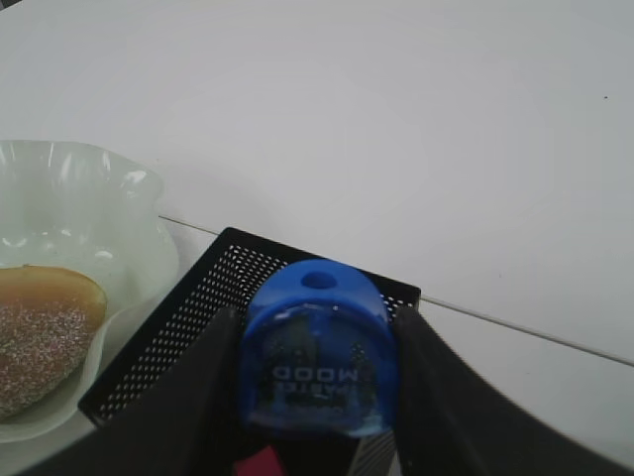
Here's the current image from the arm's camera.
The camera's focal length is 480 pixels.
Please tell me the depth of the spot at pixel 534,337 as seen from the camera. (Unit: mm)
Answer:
252 mm
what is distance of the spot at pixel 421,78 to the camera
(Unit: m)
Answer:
0.449 m
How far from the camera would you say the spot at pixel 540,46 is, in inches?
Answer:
18.6 in
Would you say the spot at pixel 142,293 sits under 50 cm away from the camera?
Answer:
Yep
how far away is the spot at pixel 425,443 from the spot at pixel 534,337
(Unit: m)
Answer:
0.191 m
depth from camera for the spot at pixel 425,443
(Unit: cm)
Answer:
8.6 cm
